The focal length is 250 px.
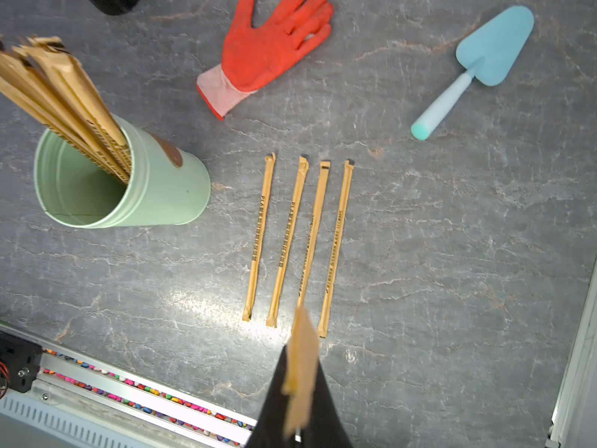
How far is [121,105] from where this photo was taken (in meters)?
0.392

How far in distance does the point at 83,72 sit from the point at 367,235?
335mm

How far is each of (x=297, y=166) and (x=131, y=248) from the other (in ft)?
0.938

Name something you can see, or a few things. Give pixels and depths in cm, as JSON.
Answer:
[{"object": "light blue trowel", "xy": [478, 67], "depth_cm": 33.7}]

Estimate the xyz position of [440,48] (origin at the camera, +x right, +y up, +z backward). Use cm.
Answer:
(20.0, 23.1, -35.1)

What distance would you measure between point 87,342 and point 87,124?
0.346 m

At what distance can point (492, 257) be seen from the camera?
1.142 feet

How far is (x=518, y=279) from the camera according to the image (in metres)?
0.346

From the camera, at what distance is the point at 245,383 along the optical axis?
14.83 inches

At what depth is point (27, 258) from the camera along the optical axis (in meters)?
0.408

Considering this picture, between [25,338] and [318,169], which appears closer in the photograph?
[318,169]

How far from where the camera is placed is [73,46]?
398 mm

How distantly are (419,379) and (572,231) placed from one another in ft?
0.904

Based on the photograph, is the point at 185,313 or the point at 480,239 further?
the point at 185,313

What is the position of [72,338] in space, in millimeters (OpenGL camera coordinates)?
(-362, -171, -400)

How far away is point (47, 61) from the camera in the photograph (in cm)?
17.1

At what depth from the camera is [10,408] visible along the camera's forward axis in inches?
16.11
